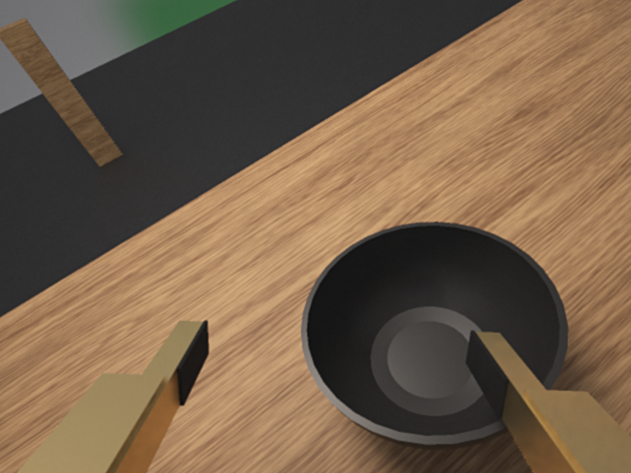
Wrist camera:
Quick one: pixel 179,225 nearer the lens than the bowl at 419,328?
nope

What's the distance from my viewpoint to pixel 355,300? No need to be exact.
24 cm

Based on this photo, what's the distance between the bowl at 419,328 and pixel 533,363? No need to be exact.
6 cm

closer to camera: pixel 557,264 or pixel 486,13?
pixel 557,264

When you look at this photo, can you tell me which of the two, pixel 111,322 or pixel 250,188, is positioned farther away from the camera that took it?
pixel 250,188

